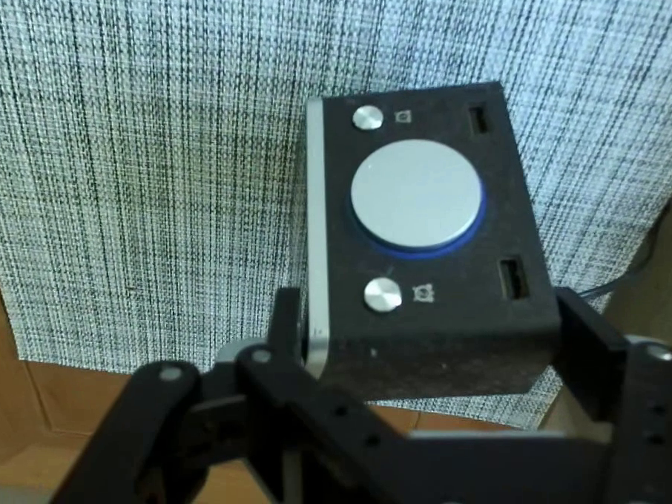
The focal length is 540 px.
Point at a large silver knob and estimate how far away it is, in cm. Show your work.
Position in the image: (417, 194)
Opposite edges: (351, 186), (482, 200)
Size in pixels = √((482 − 351)² + (200 − 186)²) = 132 px
Actual size ≈ 3.7 cm
Depth = focal length × actual size ÷ size in pixels = 540 × 3.7 ÷ 132 = 15.1 cm
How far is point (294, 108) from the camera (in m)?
0.24
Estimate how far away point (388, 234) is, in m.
0.15
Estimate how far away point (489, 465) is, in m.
0.09
